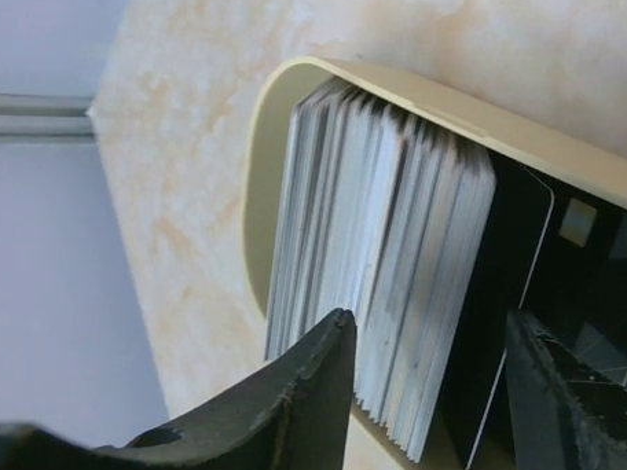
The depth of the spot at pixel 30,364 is 48.3 cm.
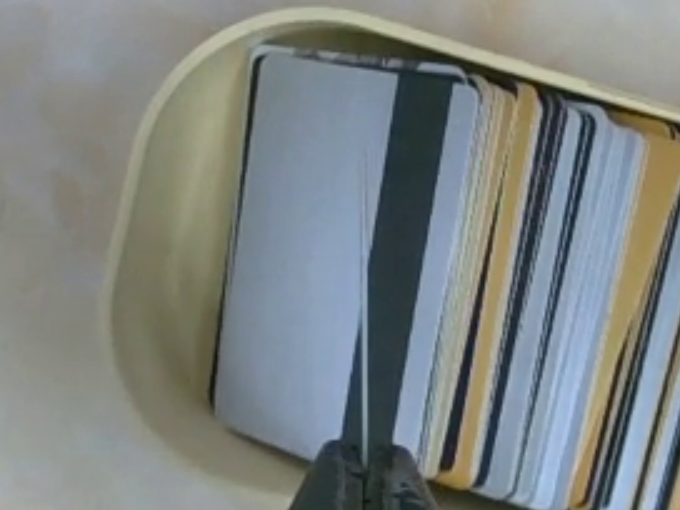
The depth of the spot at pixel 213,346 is 24.5 cm.
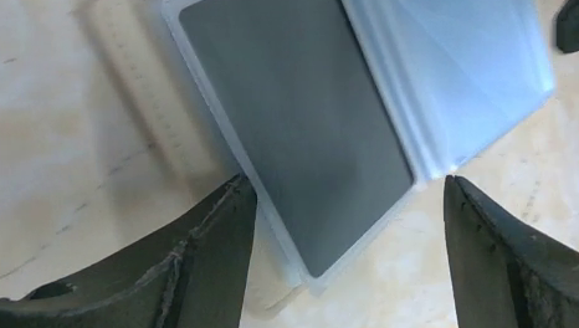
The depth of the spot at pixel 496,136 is 19.9 cm.
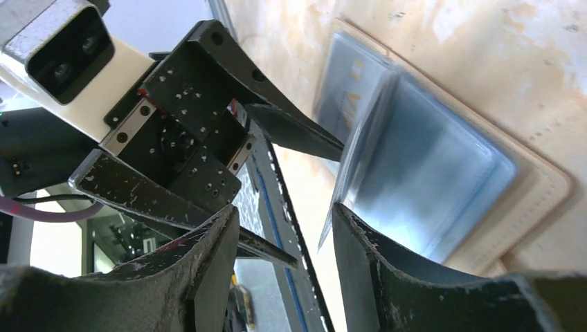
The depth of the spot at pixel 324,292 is 29.1 cm.
